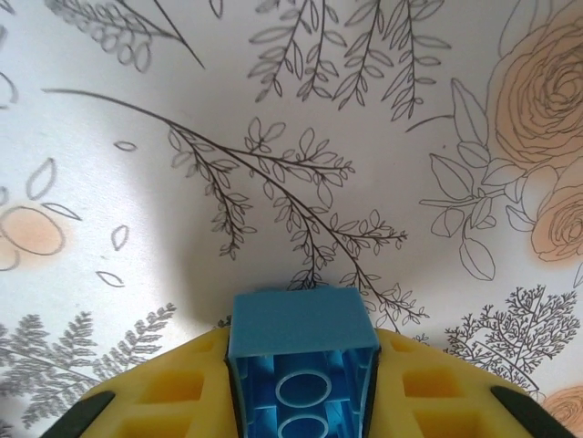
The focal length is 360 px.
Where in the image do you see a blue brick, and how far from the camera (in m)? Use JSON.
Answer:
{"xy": [302, 333], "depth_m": 0.077}

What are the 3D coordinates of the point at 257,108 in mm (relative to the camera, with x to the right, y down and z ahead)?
(-8, -24, 75)

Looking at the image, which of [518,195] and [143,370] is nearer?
[143,370]

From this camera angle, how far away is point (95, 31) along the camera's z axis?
0.210 feet

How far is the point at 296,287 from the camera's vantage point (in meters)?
0.10

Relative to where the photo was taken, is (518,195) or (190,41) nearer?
(190,41)

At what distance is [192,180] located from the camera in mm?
80

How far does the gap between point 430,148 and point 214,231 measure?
2.22 inches

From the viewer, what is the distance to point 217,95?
7.3cm

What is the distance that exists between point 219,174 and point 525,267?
9.8 centimetres

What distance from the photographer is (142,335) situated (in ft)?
0.32

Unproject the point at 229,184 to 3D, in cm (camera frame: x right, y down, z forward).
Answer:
(-1.5, -0.8, 8.2)

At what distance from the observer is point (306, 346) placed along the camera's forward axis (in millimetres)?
73

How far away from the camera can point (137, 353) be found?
0.325 feet

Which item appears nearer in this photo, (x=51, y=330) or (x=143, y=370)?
(x=143, y=370)

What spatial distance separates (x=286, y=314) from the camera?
0.08 m
